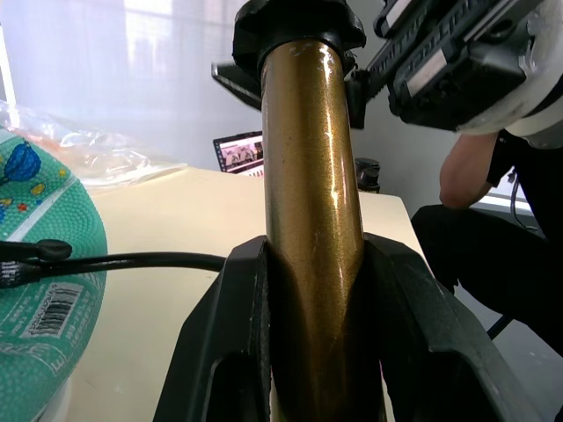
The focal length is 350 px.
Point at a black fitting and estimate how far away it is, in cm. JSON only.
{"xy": [266, 24], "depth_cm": 10.1}
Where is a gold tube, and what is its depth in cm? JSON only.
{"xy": [313, 221], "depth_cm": 8.2}
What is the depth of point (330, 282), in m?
0.077
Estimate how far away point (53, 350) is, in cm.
14.3
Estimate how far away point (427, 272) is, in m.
0.069
